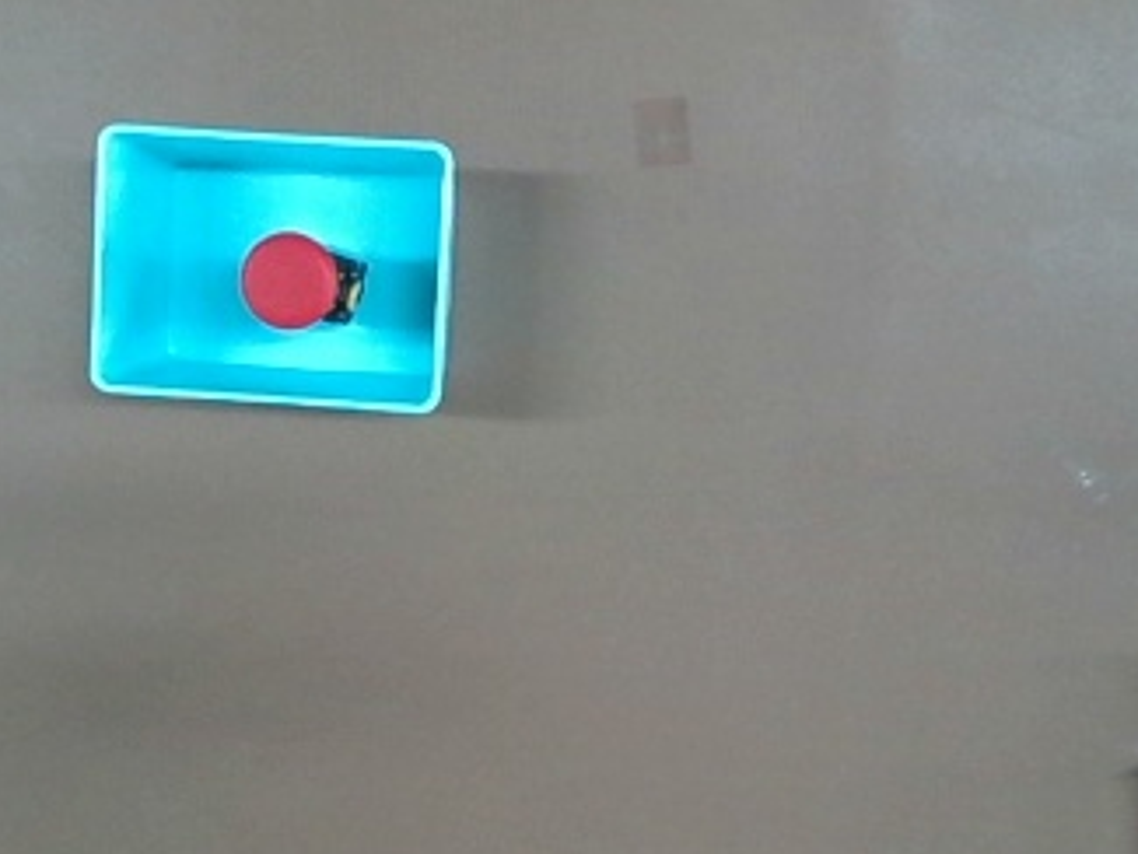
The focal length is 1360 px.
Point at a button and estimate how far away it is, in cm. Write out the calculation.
Pixel: (292, 281)
Opposite edges: (277, 326), (320, 242)
Size in the image = sqrt((320 - 277)^2 + (326 - 242)^2) = 94 px
True size ≈ 3.7 cm
Distance = focal length * true size / size in the image = 1360 * 3.7 / 94 = 53.5 cm
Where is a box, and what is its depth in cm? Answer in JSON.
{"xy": [148, 288], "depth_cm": 58.9}
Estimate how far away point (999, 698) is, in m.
0.615
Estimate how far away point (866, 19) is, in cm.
59.1
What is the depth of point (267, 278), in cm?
53.4
